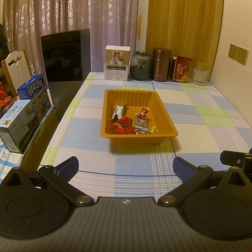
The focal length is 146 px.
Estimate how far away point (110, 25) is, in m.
1.361
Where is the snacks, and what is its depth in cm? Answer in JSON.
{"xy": [130, 121], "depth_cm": 50.2}
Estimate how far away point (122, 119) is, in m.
0.466
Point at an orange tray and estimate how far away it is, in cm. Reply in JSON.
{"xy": [168, 118], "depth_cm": 44.2}
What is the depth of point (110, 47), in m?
0.700
